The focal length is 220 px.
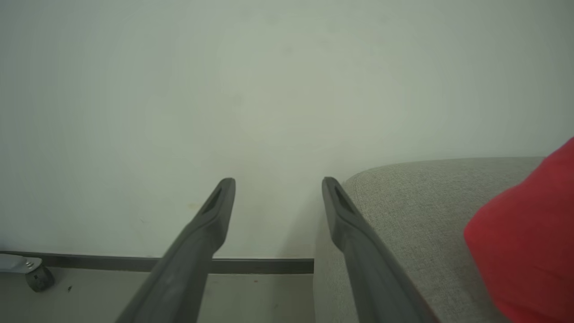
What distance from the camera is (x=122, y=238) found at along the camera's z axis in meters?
0.470

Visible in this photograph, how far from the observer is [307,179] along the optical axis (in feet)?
1.180

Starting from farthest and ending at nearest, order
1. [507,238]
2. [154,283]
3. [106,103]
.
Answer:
[106,103] → [507,238] → [154,283]

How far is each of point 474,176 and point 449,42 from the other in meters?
0.159

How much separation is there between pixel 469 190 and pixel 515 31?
20.9 cm

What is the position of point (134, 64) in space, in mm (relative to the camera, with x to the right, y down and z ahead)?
(-203, -132, 284)

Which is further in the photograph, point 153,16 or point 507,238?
point 153,16

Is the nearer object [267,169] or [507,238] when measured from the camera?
[507,238]

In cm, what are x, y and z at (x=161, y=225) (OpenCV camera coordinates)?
(-25.4, 12.9, 44.1)

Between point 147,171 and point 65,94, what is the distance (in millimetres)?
163

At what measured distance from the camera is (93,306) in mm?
447

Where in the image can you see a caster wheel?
(38, 275)

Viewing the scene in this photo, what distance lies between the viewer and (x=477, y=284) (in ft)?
0.422

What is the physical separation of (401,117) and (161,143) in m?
0.361

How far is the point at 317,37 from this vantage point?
257 mm

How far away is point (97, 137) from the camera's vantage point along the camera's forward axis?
345mm

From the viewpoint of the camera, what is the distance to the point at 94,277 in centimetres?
50.6

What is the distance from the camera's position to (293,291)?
1.488 ft
